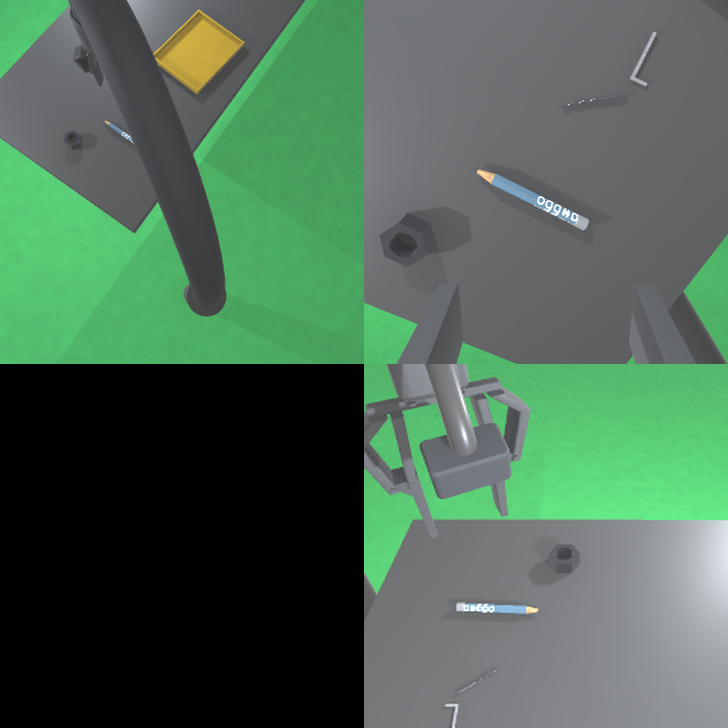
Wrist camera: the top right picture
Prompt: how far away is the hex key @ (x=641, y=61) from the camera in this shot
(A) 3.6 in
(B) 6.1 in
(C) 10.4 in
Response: C

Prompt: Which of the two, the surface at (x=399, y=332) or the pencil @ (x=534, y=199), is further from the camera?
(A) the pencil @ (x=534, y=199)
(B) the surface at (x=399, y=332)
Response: B

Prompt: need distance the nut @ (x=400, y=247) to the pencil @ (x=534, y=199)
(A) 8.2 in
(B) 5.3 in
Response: B

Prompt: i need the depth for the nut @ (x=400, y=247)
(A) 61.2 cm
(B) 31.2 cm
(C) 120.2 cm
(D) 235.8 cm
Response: B

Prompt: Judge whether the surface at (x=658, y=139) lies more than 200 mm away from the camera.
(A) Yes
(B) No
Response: A

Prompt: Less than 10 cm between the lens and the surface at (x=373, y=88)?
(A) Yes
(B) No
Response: B

